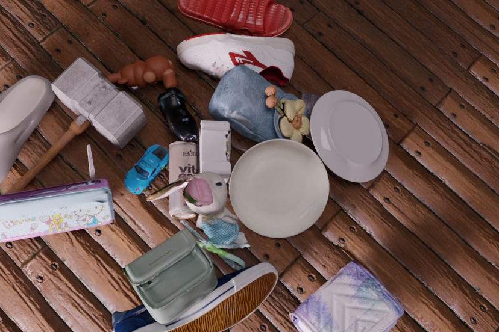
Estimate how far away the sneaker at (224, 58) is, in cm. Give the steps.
Edge pixels: (176, 48), (294, 63)
Physical span across the view ≈ 23.7 cm
Span in the image = √((294 - 176)² + (63 - 48)²) = 119 px
Focal length ≈ 550 px
Distance = focal length × physical span / span in the image = 550 × 23.7 / 119 = 109.5 cm
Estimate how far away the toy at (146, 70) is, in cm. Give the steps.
Edge pixels: (108, 76), (176, 77)
Physical span across the view ≈ 13.4 cm
Span in the image = √((176 - 108)² + (77 - 76)²) = 68 px
Distance = focal length × physical span / span in the image = 550 × 13.4 / 68 = 108.4 cm
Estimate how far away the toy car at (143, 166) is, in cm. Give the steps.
Edge pixels: (165, 148), (129, 191)
Physical span across the view ≈ 10.5 cm
Span in the image = √((165 - 129)² + (191 - 148)²) = 56 px
Distance = focal length × physical span / span in the image = 550 × 10.5 / 56 = 103.1 cm
